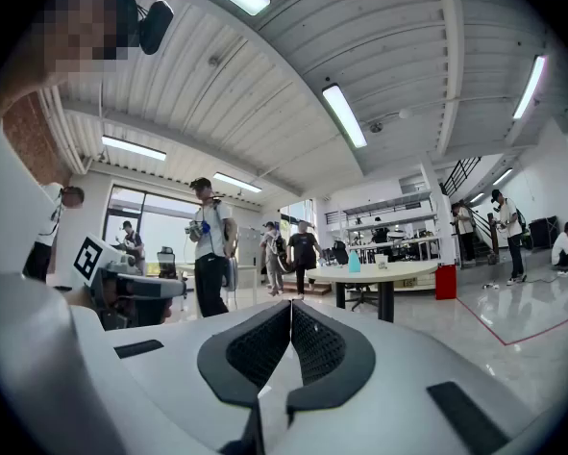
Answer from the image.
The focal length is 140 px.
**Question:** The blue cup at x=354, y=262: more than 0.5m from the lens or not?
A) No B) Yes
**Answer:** B

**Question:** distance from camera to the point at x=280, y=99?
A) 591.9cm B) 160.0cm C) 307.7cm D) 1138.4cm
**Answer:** B

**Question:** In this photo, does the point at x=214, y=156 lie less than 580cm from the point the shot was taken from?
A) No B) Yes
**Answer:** B

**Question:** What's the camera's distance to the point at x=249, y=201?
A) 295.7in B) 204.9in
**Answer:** B

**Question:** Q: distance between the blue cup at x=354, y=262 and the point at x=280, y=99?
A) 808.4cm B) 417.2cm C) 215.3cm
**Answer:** C

